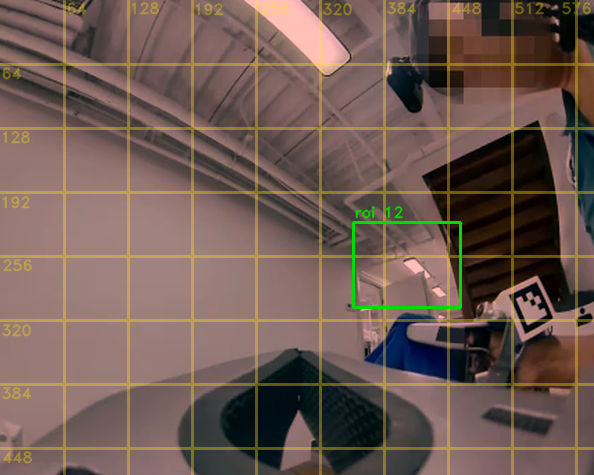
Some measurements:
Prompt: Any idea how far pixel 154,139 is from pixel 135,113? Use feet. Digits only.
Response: 1.1

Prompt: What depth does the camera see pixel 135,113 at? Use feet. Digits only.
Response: 3.6

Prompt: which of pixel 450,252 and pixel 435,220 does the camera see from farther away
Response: pixel 450,252

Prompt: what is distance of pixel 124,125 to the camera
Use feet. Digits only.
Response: 4.3

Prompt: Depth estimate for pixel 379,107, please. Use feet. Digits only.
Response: 5.0

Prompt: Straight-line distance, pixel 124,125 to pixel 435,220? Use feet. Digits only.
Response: 11.1

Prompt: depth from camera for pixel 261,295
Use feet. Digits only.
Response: 5.7

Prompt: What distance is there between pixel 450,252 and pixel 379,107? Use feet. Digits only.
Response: 8.4

